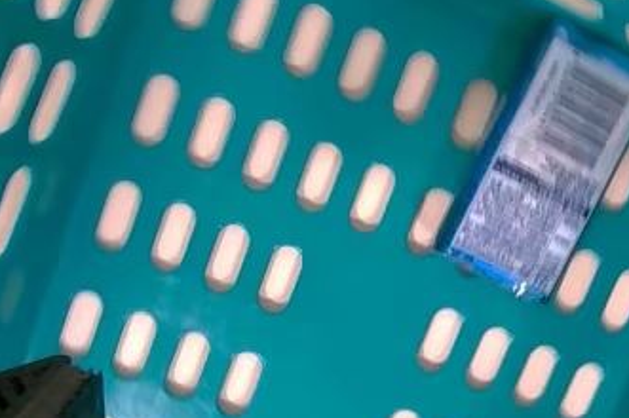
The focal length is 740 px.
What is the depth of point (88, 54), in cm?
20.3
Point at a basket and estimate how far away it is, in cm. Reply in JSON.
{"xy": [154, 118], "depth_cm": 22.8}
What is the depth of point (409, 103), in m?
0.23
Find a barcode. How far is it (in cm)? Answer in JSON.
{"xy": [586, 105], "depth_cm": 21.9}
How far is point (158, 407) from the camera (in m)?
0.24
